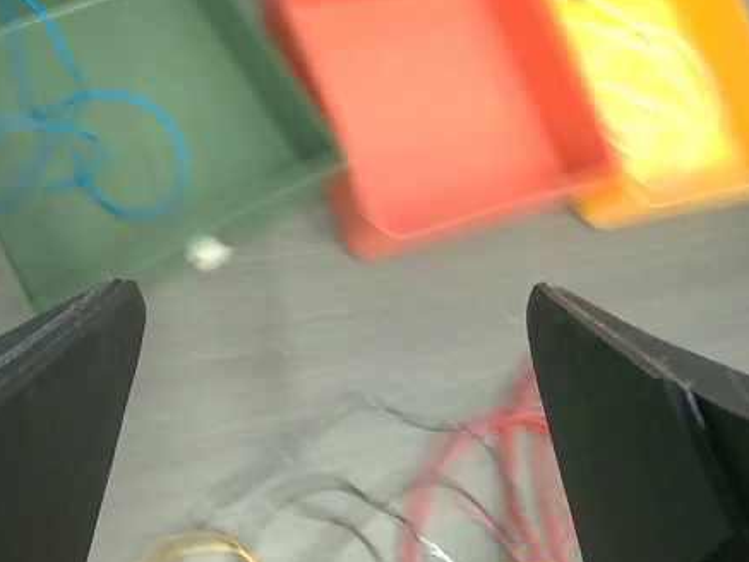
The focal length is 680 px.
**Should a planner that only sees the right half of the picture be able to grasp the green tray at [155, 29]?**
no

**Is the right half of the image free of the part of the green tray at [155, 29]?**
yes

